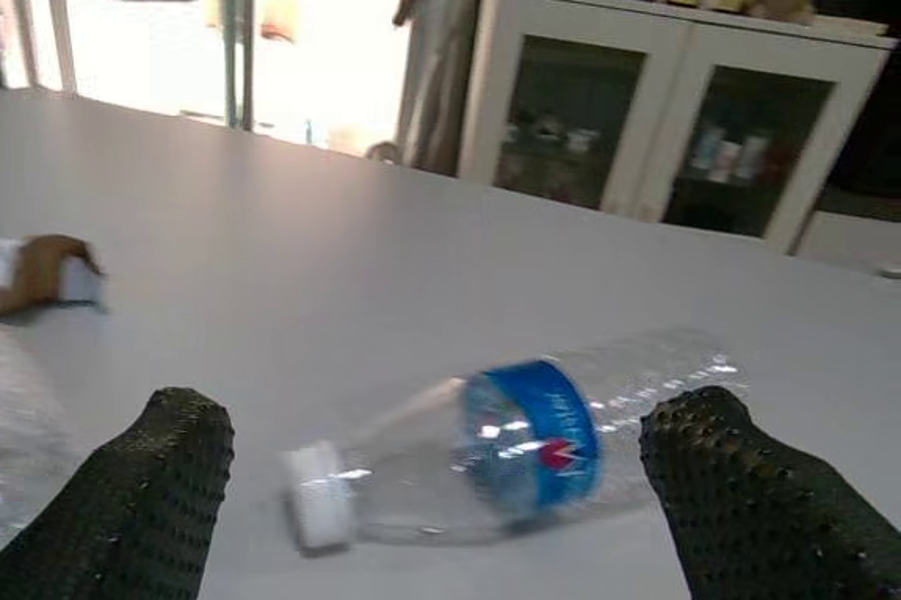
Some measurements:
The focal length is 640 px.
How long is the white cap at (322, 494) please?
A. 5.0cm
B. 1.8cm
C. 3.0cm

C

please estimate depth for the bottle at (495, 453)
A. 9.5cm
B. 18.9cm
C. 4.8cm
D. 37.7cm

B

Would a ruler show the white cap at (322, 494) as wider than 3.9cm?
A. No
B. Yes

A

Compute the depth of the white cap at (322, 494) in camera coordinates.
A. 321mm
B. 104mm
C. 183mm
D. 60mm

C

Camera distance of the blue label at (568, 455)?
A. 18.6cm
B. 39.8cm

A

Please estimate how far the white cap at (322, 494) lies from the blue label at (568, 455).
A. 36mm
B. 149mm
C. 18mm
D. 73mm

D

